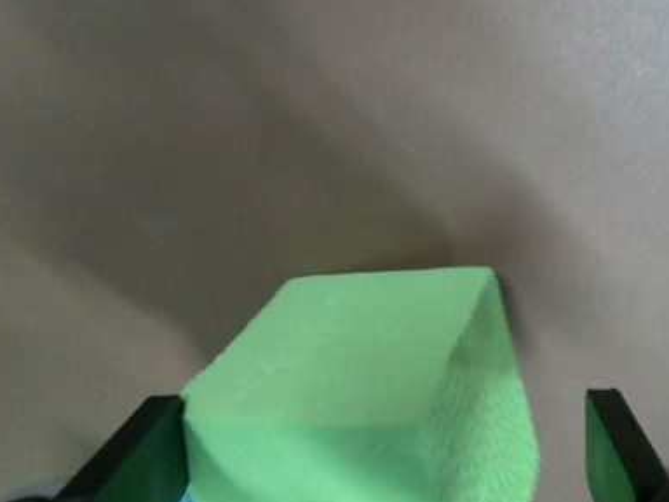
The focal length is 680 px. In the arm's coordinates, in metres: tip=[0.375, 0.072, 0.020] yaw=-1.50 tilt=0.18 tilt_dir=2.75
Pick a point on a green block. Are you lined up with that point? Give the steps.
Green block: at (361, 434)
Spot straight below the gripper: (388, 400)
Gap right in the picture: about 0.001 m
Gap up in the picture: about 0.020 m (measured parallel to the ground, though from here the point appears below the landing spot)
Picture right, in the arm's axes = (cos(yaw), sin(yaw)) = (cos(-1.50), sin(-1.50)) = (0.071, -0.997)
Picture up, in the arm's axes = (-sin(yaw), cos(yaw)) = (0.997, 0.071)
Move = gap right * picture right + gap up * picture up = 0.001 * (0.071, -0.997) + 0.020 * (0.997, 0.071) = (0.020, 0.000) m
Goal = tip + move = (0.375, 0.072) + (0.020, 0.000) = (0.395, 0.072) m
Length of the move = sqrt(0.020^2 + 0.000^2) = 0.02000 m
Lined up (within 0.02 m)? 0.02000 >= 0.02, so no
